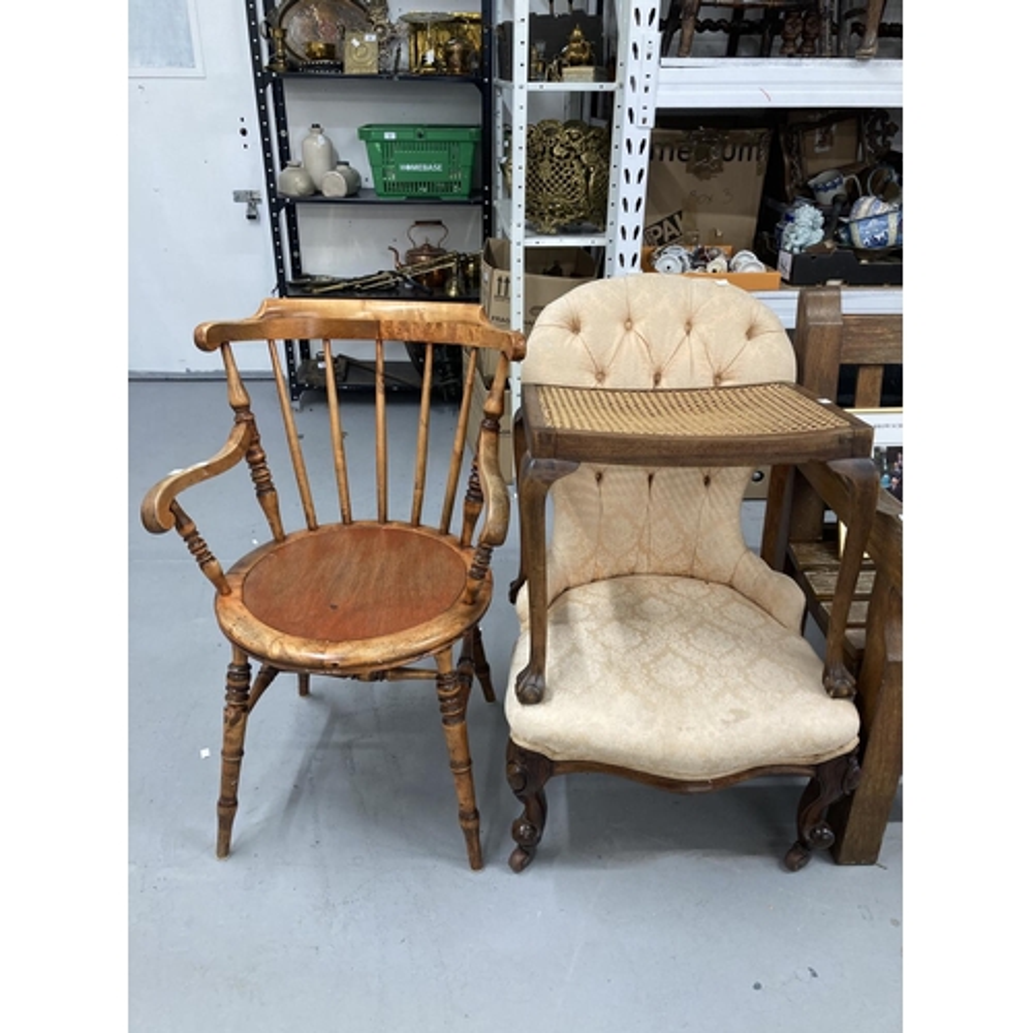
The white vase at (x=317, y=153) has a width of 10 cm.
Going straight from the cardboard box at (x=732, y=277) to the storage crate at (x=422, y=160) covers 120 cm.
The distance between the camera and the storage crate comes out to 357 cm.
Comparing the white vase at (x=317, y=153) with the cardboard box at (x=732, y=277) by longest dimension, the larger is the cardboard box.
